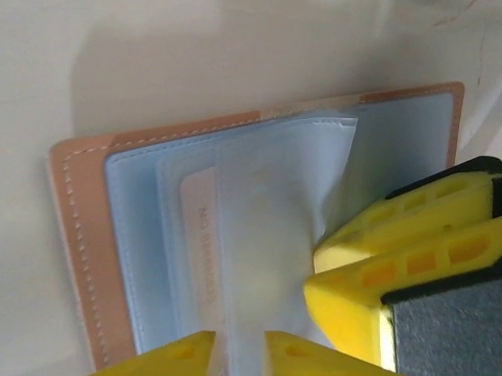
How much lateral travel brings the tool tip in line with the open tan leather-like card holder seen at [75, 254]? (Unit: m) No need to be exact. left 0.04 meters
How far does the hand have to reach forward to get level with the pale card seen at [198, 249]? (Unit: m) No need to be exact. about 0.03 meters
Align with the pale card seen at [198, 249]: left or right? left
